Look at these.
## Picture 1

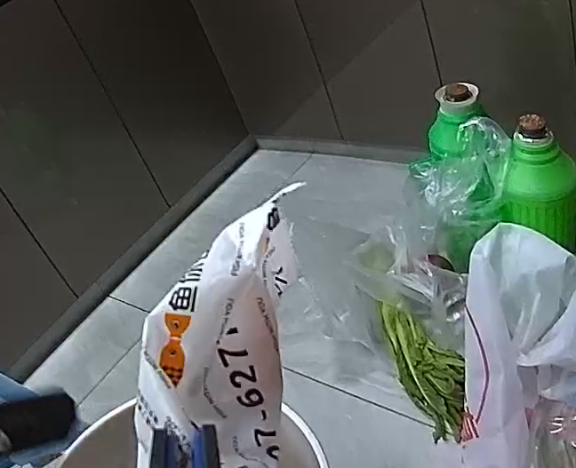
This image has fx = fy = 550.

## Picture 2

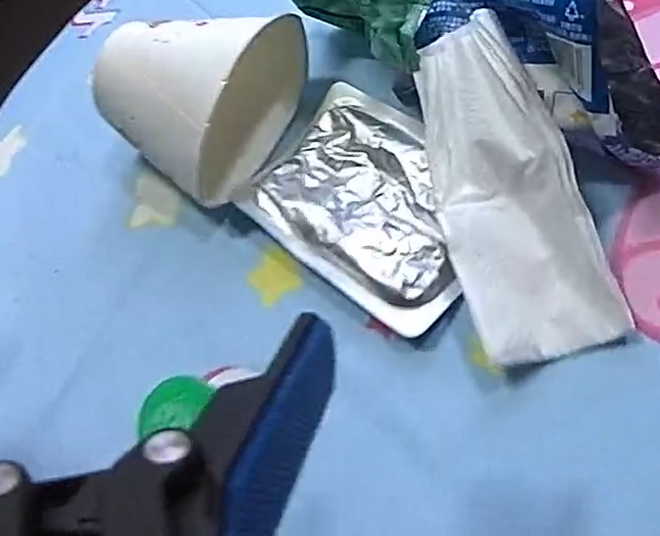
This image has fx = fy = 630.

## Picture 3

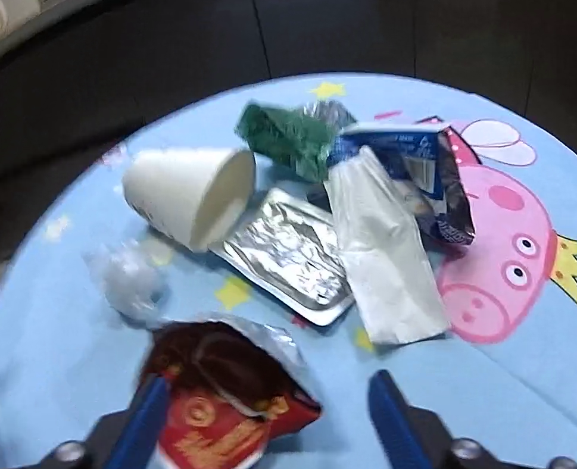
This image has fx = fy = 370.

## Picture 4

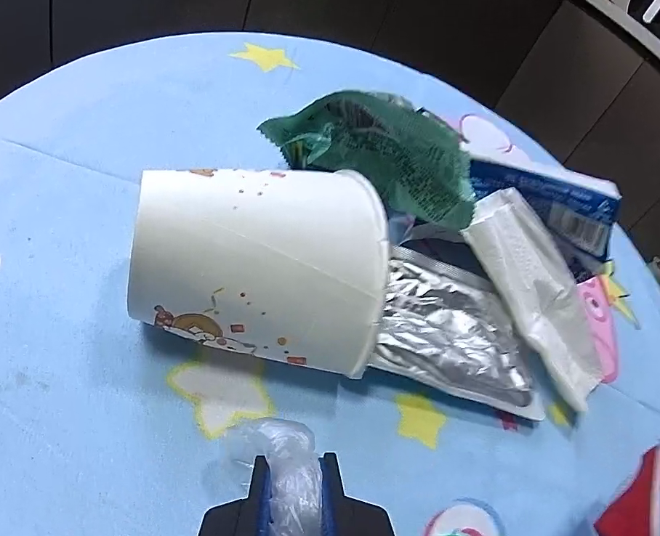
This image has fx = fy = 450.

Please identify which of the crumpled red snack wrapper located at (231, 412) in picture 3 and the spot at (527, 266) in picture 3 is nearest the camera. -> crumpled red snack wrapper located at (231, 412) in picture 3
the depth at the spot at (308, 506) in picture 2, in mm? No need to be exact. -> 189
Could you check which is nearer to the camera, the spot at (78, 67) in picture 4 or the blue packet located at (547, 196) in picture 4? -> blue packet located at (547, 196) in picture 4
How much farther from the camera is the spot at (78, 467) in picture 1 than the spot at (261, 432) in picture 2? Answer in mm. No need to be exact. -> 234
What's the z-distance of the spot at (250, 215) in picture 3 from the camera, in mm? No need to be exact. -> 257
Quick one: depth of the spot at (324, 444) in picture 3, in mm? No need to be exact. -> 146
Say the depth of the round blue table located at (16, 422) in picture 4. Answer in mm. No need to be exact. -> 114
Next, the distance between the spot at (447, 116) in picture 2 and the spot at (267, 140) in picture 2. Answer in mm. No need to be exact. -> 83
